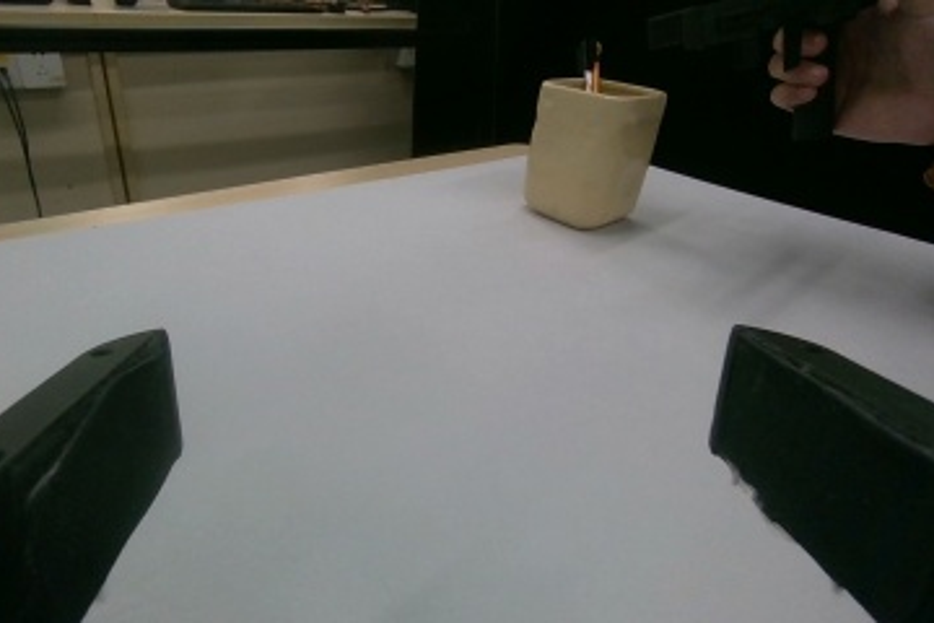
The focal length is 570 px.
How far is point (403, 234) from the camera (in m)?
0.45
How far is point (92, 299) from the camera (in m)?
0.34
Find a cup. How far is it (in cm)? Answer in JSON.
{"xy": [595, 149], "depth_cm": 44.3}
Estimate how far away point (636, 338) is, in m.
0.34
